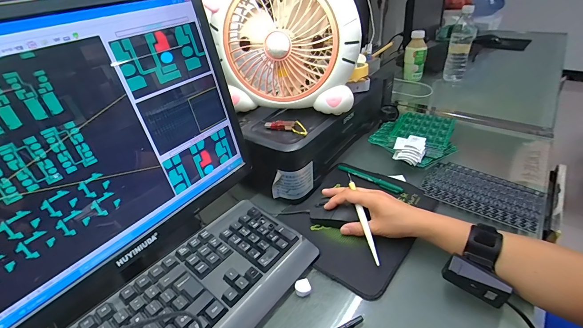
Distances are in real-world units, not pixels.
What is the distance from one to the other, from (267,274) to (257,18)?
0.41 meters

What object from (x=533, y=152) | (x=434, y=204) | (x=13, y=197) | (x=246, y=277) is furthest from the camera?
(x=533, y=152)

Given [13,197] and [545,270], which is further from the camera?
[545,270]

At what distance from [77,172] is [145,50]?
0.16m

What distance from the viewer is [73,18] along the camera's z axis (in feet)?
0.98

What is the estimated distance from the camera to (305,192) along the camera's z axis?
1.768ft

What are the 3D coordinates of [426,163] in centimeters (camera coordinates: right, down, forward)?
(26.1, -0.1, 57.7)

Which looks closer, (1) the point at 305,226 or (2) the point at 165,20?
(2) the point at 165,20

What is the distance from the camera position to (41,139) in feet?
0.96

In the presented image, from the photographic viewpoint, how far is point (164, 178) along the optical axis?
15.82 inches

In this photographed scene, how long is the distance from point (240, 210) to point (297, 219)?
9.8 centimetres

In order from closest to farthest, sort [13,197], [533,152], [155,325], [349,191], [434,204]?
1. [13,197]
2. [155,325]
3. [349,191]
4. [434,204]
5. [533,152]

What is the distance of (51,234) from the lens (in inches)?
12.26

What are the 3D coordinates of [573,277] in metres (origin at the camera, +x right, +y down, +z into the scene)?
(0.307, 0.124, 0.325)

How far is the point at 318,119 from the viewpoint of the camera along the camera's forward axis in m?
0.57

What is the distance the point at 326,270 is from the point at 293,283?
0.176ft

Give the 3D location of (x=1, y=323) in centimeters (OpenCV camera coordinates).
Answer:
(-28.5, 15.6, 29.2)

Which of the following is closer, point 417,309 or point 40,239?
point 40,239

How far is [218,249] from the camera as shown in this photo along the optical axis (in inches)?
16.58

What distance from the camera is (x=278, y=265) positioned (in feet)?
1.34

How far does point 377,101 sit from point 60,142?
618 mm

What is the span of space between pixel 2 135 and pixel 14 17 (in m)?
0.11

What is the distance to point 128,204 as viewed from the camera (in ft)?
1.21
